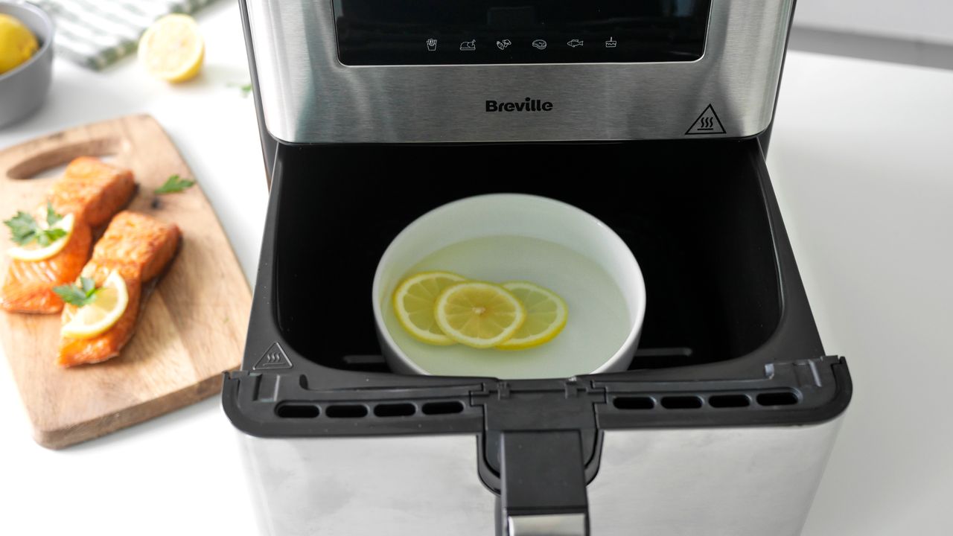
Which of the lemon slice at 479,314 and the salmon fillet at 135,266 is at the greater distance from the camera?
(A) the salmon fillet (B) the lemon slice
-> A
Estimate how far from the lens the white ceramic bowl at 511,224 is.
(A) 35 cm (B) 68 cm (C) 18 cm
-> B
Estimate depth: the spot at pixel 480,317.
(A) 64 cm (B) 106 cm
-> A
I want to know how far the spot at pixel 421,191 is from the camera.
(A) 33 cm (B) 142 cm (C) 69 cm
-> C
